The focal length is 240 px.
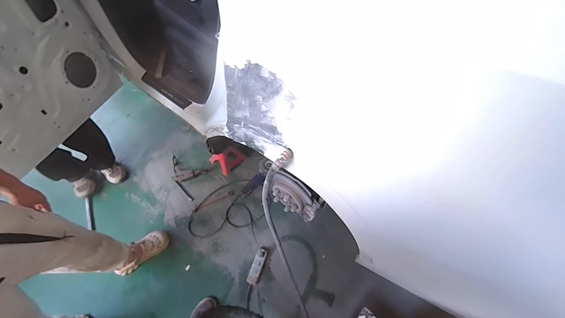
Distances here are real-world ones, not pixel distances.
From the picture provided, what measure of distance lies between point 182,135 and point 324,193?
3.615 ft

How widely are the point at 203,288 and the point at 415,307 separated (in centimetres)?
124.3

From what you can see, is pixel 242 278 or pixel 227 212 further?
pixel 227 212

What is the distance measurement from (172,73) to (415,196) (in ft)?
4.486

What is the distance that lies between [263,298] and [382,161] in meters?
0.889

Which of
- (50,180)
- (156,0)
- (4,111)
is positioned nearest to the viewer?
(4,111)

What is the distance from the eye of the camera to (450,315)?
1.213 metres

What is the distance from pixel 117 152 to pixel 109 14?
0.868 metres

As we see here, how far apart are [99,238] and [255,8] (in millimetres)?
1007

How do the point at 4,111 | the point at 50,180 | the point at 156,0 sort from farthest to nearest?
the point at 50,180 > the point at 156,0 > the point at 4,111

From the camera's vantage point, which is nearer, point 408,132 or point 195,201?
point 408,132

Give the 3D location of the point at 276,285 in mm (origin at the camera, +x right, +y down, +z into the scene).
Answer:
(-29, 645, 1244)

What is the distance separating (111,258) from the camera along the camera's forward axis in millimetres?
1125

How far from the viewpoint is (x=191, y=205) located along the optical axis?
146.1 cm

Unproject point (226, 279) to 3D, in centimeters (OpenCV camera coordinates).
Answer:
(-29.0, 62.8, 127.1)

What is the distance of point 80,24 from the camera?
3.504 ft

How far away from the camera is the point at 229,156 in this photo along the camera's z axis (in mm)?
1580

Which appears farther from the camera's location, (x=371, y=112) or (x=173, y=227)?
(x=173, y=227)

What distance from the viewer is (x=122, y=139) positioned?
5.763 feet

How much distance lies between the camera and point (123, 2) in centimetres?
120.0

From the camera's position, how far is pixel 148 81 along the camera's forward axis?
1.368 meters

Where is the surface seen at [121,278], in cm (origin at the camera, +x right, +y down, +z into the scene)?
(-82.6, 61.2, 125.1)

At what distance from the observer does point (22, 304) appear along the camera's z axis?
70.2 centimetres
